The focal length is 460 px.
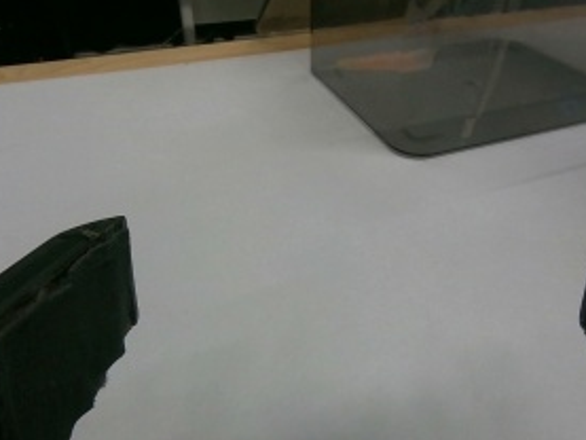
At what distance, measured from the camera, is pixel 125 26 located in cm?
166.7

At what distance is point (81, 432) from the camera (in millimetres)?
157

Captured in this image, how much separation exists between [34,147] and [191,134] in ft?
0.316

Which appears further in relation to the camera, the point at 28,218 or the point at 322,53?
the point at 322,53

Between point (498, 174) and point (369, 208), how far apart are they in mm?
89

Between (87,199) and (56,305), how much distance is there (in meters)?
0.205

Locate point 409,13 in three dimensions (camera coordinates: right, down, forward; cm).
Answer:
(6.2, -11.0, 24.2)

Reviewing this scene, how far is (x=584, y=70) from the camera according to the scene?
0.286m

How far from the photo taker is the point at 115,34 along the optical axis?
1667 millimetres

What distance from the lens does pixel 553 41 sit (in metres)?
0.260

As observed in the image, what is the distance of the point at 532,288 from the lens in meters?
0.203

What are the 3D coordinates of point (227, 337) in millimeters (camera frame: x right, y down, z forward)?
(-26, 47, 186)

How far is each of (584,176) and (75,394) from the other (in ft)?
0.972

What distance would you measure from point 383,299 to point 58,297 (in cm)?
15.4

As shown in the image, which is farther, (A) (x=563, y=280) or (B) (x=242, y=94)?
(B) (x=242, y=94)

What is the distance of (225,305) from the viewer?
19.8 centimetres

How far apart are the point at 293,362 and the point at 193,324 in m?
0.045

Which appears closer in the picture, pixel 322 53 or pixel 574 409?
pixel 574 409

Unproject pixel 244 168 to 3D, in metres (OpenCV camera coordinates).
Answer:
(-0.029, -0.031, 0.278)

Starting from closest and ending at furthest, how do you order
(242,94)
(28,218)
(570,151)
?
(28,218)
(570,151)
(242,94)

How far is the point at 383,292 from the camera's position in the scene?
202 mm

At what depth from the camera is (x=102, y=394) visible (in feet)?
0.550

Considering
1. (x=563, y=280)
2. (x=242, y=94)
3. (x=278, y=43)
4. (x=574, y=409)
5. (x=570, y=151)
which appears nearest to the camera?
(x=574, y=409)
